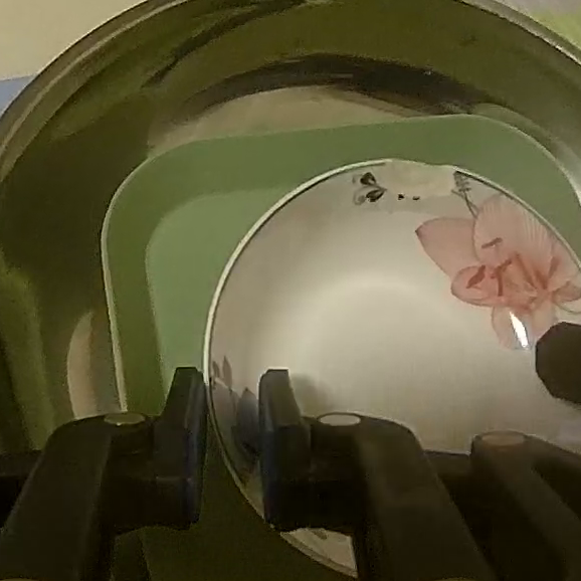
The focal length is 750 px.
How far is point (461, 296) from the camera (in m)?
0.188
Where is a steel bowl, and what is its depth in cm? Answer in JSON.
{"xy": [293, 44], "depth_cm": 21.3}
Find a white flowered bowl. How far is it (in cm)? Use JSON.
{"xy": [404, 288], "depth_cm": 18.9}
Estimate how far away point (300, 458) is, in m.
0.105
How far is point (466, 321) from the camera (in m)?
0.186
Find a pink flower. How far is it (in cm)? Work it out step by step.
Position in the image: (505, 261)
Edge pixels: (460, 299), (541, 223)
Span in pixels = sqrt((541 - 460)^2 + (299 - 223)^2) = 111 px
True span ≈ 2.9 cm
Distance from the camera = focal length * true span / span in pixels = 750 * 2.9 / 111 = 19.6 cm
